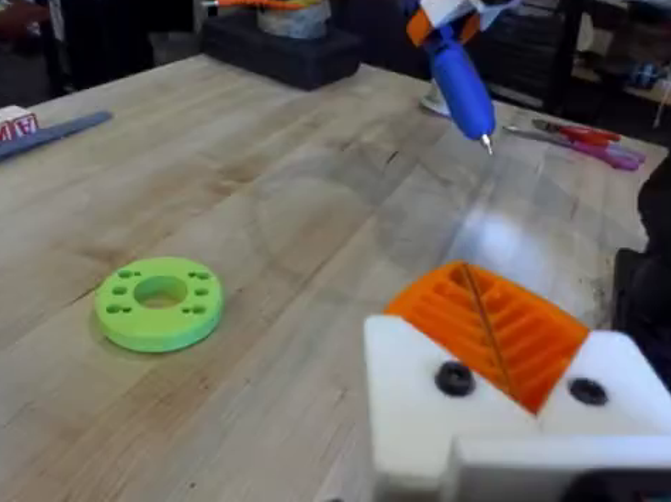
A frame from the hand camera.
[request] Tell me if the smooth green toy would slide into a 7 centimeters opening without touching the sides. True or false?
[reply] False.
